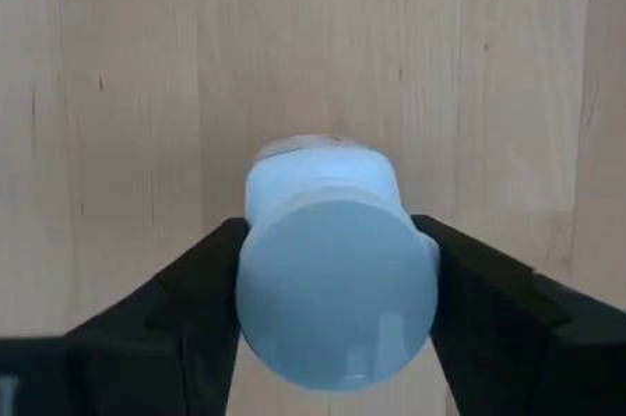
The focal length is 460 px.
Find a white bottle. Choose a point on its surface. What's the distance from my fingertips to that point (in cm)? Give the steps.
Where the fingertips would meet: pixel (333, 241), depth ≈ 10.9 cm
White bottle: pixel (333, 279), depth ≈ 8.5 cm
Ahead = object depth - fingertip depth = 8.5 - 10.9 = -2.4 cm
Right of the fingertips ≈ -0.2 cm
Down from the fingertips ≈ 0.3 cm
Distance = sqrt(ahead^2 + right^2 + down^2) = sqrt((-2.4)^2 + (-0.2)^2 + 0.3^2) = 2.4 cm
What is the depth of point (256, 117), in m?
0.16
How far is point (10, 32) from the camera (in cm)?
15.6
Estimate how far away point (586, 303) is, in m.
0.07
